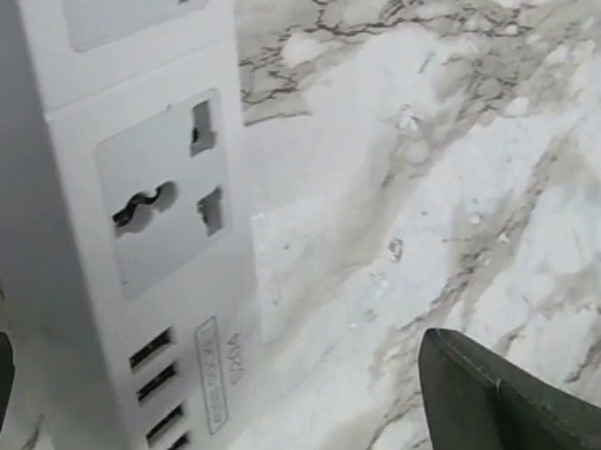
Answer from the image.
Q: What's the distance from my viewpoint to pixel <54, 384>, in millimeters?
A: Somewhere near 148 millimeters.
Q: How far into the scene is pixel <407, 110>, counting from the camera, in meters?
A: About 0.246 meters from the camera.
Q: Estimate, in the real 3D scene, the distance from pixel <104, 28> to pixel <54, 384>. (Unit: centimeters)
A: About 7.9 centimeters apart.
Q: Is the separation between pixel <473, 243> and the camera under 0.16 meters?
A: nope
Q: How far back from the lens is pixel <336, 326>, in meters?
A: It's roughly 0.240 meters from the lens.
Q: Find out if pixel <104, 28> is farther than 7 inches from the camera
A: nope
